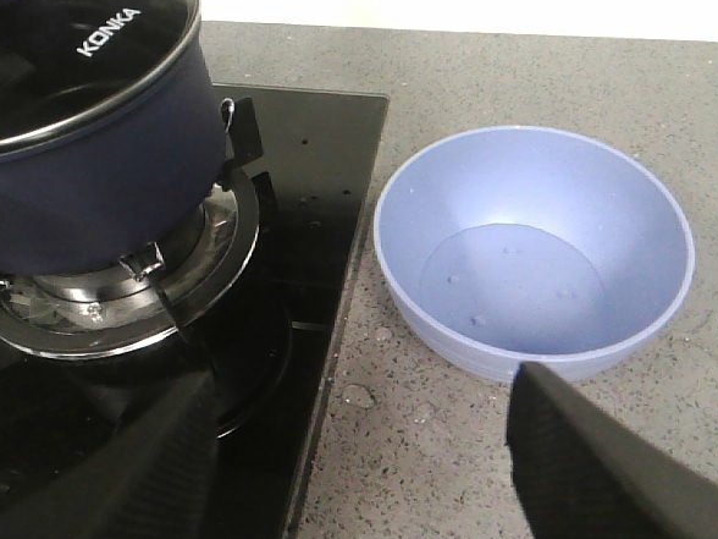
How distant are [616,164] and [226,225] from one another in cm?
23.4

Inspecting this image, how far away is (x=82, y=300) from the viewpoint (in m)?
0.347

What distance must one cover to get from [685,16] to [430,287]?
369 mm

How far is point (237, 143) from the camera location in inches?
15.50

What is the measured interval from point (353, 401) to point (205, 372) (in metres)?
0.082

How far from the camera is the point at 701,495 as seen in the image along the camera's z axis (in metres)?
0.071

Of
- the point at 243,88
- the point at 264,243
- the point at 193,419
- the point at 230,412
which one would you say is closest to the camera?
the point at 193,419

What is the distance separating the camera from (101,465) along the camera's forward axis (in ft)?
0.269

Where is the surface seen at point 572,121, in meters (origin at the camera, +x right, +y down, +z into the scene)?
(0.158, -0.110, 0.441)

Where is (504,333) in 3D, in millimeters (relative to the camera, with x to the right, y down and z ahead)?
(81, 35, 331)

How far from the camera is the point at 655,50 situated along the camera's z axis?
0.484 meters

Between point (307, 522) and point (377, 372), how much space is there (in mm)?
83

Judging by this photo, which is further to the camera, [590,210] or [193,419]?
[590,210]

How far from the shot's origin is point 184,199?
1.003ft

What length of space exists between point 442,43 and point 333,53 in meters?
0.095

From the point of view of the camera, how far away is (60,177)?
251 mm

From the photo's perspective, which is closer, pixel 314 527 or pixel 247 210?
pixel 314 527

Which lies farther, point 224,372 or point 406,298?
point 224,372

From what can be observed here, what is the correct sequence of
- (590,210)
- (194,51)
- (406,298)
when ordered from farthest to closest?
1. (590,210)
2. (194,51)
3. (406,298)

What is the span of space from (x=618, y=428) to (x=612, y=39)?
49.4cm

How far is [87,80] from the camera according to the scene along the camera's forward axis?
244 millimetres

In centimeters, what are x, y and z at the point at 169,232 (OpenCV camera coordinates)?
(-9.9, -1.9, 31.2)

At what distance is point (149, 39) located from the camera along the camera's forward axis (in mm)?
262
